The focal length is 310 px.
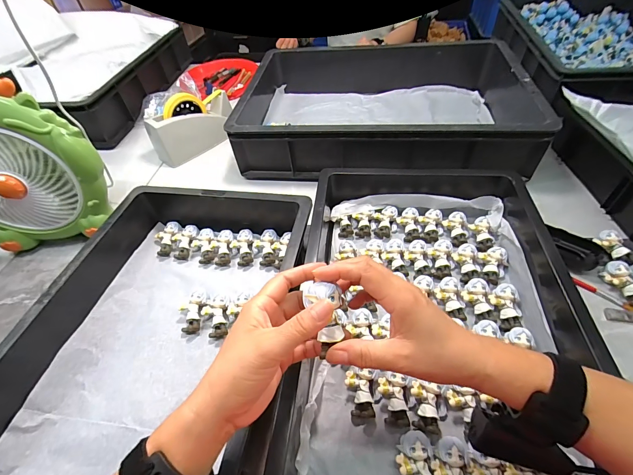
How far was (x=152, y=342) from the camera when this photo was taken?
40.7cm

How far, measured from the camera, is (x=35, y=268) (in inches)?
20.20

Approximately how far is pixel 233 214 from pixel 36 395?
33.4cm

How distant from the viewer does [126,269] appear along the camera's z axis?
0.468m

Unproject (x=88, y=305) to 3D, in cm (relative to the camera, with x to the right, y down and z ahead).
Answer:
(-30.7, 9.2, 41.5)

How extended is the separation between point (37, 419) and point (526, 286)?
23.78 inches

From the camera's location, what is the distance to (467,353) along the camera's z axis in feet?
0.772

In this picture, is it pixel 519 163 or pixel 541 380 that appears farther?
pixel 519 163

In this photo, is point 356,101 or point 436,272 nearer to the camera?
point 436,272

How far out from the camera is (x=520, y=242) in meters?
0.422

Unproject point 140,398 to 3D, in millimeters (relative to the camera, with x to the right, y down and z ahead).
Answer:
(-206, 189, 361)

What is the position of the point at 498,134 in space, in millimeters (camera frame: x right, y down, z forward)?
(292, -164, 494)

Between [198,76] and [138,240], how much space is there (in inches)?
24.78

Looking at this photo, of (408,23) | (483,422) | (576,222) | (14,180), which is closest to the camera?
(483,422)

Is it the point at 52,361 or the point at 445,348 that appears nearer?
the point at 445,348

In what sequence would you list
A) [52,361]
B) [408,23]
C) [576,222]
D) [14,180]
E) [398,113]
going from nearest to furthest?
1. [52,361]
2. [14,180]
3. [576,222]
4. [398,113]
5. [408,23]

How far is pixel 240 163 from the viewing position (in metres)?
0.608

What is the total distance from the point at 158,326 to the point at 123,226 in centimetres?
16.2

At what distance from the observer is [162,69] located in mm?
875

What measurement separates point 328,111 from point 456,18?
147.0cm

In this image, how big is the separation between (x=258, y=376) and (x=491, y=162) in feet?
1.751

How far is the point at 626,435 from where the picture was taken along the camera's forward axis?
0.685 feet

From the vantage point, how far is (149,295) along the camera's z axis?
45.3 cm
